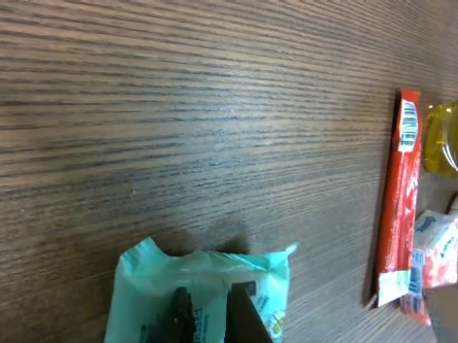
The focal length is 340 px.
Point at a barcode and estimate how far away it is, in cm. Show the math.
Pixel: (410, 118)
Endpoints: (407, 152), (410, 102)
Size in pixels = √((410 − 407)² + (152 − 102)²) = 50 px
Physical size ≈ 3.2 cm
Distance = focal length × physical size ÷ size in pixels = 340 × 3.2 ÷ 50 = 21.8 cm
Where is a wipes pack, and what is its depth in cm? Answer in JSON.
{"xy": [153, 272], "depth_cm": 10.2}
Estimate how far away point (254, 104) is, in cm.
13.6
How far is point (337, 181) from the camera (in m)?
0.186
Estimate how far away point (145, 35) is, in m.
0.102
